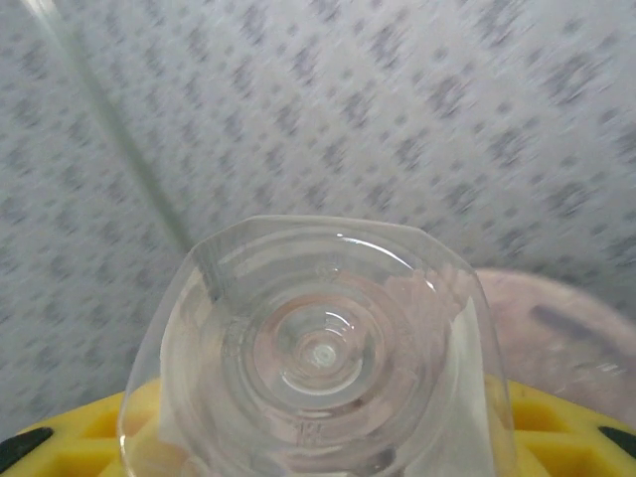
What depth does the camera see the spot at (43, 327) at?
I'd say 71.9 cm.
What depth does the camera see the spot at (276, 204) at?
I'd say 68.9 cm.
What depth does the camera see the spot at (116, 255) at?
I'd say 81.9 cm.
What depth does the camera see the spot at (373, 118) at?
I'd say 49.0 cm.
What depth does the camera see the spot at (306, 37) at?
I'd say 47.2 cm.
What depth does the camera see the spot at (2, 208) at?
I'd say 65.7 cm.
